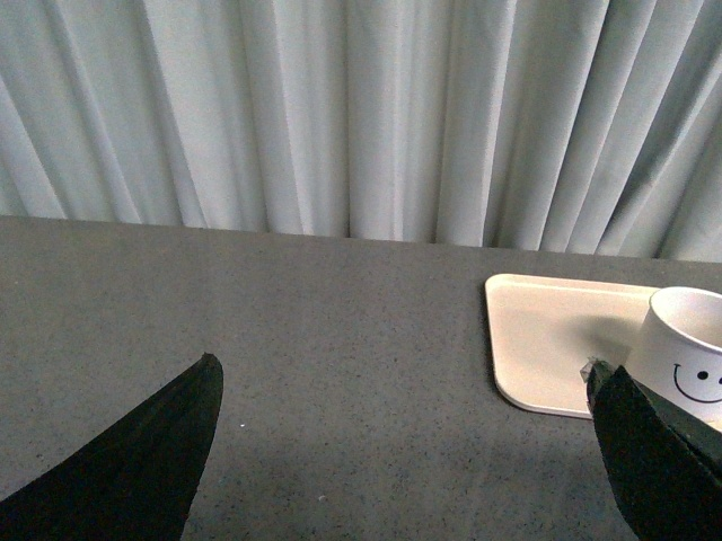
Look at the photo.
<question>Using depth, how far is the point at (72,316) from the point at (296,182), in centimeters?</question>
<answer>32.9 centimeters or so.</answer>
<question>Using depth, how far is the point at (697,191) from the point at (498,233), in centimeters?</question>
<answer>26.5 centimeters or so.</answer>
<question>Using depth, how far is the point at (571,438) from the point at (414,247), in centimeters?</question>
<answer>37.2 centimeters or so.</answer>
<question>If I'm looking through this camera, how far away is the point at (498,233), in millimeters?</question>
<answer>About 697 millimeters from the camera.</answer>
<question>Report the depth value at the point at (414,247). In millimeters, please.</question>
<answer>Depth: 685 millimeters.</answer>
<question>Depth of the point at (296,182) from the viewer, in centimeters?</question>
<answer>Somewhere near 64.7 centimeters.</answer>
